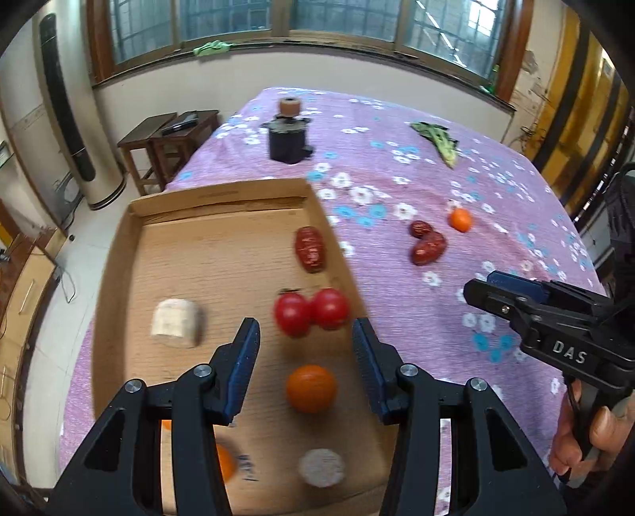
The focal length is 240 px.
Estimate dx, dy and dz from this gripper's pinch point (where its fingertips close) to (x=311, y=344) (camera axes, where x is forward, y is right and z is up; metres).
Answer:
(0.056, 0.005, -0.032)

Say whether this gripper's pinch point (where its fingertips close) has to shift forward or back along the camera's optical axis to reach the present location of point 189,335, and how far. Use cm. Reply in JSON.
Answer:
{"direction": "forward", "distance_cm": 2.6}

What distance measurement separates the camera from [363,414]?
0.513 ft

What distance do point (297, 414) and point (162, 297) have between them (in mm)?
151

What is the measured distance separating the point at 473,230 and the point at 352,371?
0.258 meters

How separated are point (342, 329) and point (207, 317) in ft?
0.369

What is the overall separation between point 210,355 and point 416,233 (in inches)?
9.58

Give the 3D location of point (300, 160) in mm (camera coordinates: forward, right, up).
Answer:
(339, -7, 147)

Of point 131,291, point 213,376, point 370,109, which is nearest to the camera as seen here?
point 213,376

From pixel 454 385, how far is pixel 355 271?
170 mm

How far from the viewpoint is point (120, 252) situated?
0.609 ft

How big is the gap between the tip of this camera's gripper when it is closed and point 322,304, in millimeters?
54

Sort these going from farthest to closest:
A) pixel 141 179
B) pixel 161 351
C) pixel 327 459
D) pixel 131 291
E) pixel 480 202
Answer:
pixel 141 179 → pixel 480 202 → pixel 131 291 → pixel 161 351 → pixel 327 459

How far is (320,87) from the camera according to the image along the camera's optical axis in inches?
41.24

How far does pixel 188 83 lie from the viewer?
102.7 cm

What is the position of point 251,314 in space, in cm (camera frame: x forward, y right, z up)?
(19.5, -4.4, -4.5)

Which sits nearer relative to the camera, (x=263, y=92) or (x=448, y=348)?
(x=448, y=348)

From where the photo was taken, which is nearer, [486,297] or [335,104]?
[486,297]

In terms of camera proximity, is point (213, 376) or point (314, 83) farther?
point (314, 83)

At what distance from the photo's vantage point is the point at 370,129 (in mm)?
433

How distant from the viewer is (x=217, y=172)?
30.1cm

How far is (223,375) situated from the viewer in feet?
0.248

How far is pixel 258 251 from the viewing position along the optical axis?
23.4 centimetres

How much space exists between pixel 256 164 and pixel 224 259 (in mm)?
164

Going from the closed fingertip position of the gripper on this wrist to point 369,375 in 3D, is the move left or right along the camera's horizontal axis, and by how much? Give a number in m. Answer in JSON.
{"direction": "right", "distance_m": 0.025}

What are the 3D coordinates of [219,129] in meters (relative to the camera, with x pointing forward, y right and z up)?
(0.380, -0.156, 0.238)

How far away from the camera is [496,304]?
0.118m
